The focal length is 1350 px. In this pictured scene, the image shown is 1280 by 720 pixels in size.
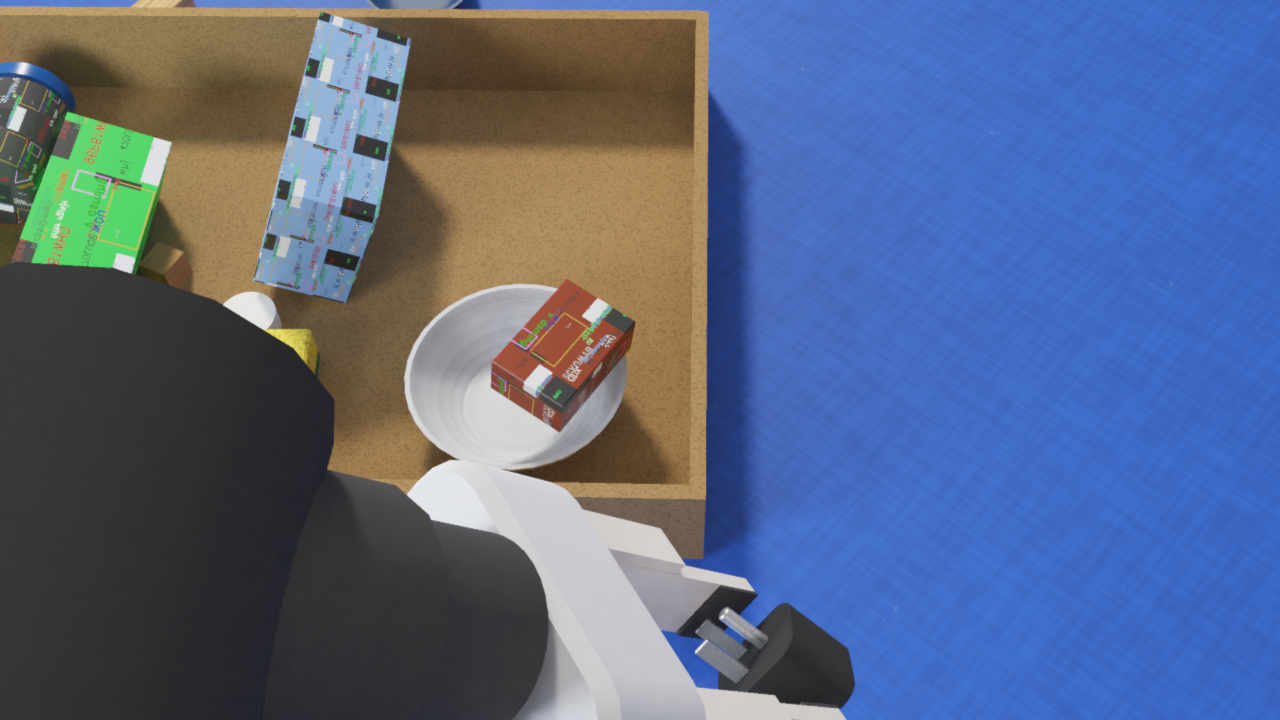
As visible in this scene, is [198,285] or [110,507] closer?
[110,507]

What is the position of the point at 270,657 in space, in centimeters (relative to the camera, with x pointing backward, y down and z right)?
(-25.5, 5.6, -7.0)

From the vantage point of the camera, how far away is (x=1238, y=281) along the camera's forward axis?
3.032ft

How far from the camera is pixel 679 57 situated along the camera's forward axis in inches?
39.53

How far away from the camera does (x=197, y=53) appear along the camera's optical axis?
1017 millimetres

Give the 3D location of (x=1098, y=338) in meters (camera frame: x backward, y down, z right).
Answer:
(-0.900, -0.014, 0.305)

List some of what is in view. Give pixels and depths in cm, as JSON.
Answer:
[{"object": "block", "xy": [166, 265], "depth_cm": 91.9}]

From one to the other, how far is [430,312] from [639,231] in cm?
15.8

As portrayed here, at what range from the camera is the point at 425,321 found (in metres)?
0.915

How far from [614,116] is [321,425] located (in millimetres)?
774

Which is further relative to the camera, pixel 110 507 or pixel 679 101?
pixel 679 101

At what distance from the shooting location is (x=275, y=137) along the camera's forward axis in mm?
1015

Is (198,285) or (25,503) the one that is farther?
(198,285)

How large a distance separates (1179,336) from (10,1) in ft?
3.097

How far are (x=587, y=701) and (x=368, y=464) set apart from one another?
0.561 metres

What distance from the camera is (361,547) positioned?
0.277 m

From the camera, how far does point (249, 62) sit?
1.022 m

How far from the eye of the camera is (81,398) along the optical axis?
233 millimetres
